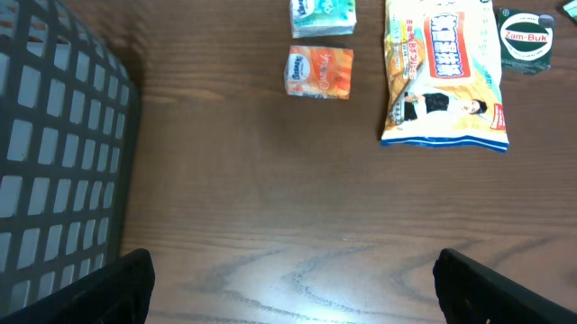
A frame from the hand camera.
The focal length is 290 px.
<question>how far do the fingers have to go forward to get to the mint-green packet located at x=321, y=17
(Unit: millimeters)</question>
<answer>About 298 mm.</answer>
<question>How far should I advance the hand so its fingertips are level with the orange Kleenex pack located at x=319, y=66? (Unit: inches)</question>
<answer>About 10.6 in.</answer>
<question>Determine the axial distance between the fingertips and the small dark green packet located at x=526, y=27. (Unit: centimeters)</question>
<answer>About 28.6 cm.</answer>
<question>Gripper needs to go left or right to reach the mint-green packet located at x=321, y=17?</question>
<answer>Right.</answer>
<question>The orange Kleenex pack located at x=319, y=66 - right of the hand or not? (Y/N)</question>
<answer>Y.</answer>
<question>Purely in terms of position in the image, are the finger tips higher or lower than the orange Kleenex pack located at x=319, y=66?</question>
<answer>Lower.</answer>
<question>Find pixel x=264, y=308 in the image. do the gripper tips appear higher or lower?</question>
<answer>Higher.</answer>
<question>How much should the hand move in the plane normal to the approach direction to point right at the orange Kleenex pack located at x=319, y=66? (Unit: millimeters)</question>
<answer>Right: 32 mm, up: 25 mm.</answer>
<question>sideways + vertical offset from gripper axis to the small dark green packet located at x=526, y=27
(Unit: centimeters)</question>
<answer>Right: 26.2 cm, up: 6.5 cm.</answer>
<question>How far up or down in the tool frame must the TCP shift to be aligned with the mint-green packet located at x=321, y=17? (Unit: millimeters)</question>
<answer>Up: 74 mm.</answer>
